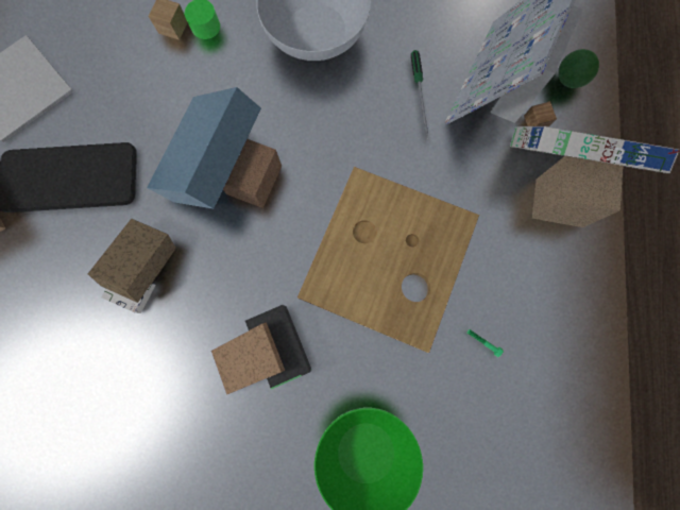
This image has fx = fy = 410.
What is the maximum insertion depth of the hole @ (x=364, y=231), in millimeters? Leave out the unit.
6

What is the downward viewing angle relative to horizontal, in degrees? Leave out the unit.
79

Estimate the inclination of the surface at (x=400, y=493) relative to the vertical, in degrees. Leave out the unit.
26

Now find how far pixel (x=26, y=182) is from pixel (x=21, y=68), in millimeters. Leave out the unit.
156

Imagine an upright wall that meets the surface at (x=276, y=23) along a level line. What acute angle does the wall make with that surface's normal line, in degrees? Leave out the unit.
43

